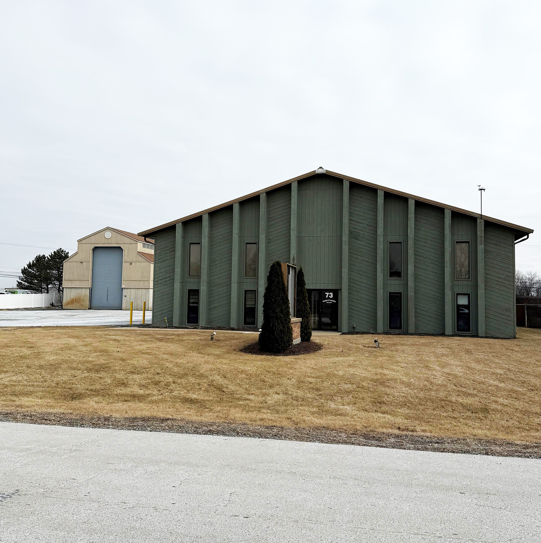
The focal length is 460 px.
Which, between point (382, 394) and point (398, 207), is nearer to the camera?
point (382, 394)

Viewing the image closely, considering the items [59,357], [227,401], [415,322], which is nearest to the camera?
[227,401]

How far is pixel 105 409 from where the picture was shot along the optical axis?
8.34 metres

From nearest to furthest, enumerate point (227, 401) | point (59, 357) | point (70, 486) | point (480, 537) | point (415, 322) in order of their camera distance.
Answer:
point (480, 537) < point (70, 486) < point (227, 401) < point (59, 357) < point (415, 322)

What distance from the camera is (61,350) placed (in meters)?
13.6

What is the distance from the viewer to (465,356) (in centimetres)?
1491

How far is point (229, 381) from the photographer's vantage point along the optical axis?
11.0 metres

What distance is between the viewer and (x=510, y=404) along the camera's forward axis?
9.75m

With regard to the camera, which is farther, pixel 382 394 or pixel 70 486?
pixel 382 394

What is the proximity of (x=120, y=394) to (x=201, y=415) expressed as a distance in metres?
2.72

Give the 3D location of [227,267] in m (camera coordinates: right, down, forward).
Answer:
(-2.30, -0.24, 24.64)

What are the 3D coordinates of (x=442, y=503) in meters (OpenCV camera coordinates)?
(1.57, 2.11, 4.17)

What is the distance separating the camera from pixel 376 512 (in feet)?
13.0

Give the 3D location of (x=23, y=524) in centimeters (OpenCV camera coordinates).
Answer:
(-196, 200, 363)

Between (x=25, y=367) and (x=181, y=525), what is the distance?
976 cm

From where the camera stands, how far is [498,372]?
1262 centimetres

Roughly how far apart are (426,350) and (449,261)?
7.95 metres

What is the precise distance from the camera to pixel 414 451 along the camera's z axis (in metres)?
6.02

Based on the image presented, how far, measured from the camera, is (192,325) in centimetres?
2456

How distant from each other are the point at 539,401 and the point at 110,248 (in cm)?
4988

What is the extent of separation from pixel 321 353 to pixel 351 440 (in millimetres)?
8074

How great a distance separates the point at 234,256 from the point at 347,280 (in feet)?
19.7

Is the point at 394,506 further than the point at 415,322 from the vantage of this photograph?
No
